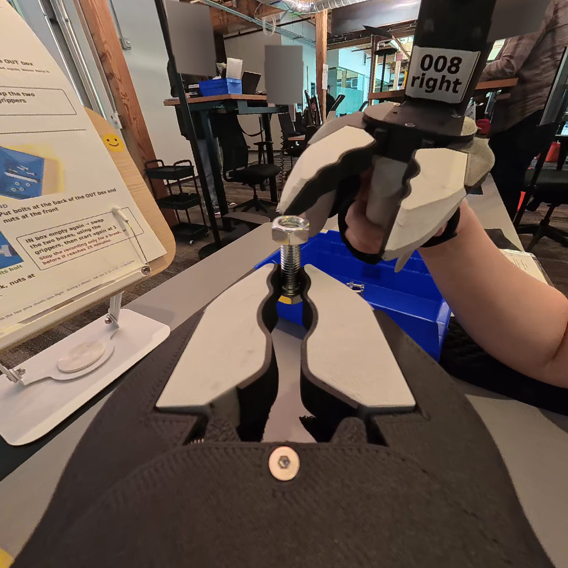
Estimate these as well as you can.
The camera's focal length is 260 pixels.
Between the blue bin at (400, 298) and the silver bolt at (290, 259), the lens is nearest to the silver bolt.
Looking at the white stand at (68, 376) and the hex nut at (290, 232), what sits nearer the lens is the hex nut.
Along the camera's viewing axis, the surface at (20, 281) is 28.3 centimeters out.
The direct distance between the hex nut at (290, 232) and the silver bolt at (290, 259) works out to 1.5 centimeters.
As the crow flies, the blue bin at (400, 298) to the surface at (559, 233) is 235.8 centimeters.
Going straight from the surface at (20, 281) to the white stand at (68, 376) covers 17.5 centimeters.
